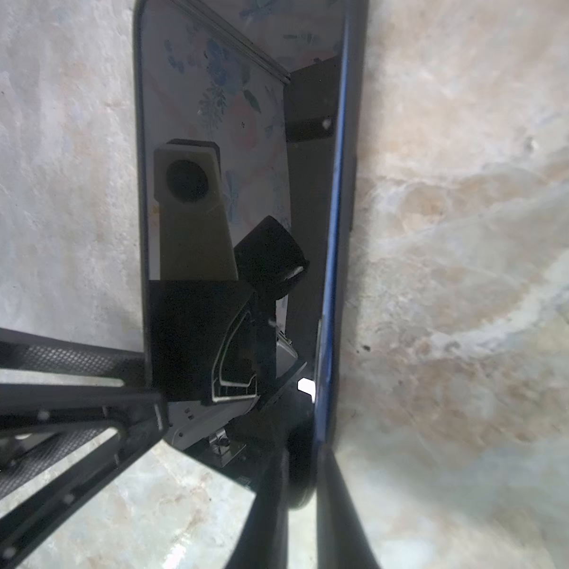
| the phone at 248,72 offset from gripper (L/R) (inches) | 0.6 left |
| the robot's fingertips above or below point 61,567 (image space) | above |
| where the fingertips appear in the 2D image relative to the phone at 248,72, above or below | below |
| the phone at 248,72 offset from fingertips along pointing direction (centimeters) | 5.2 |
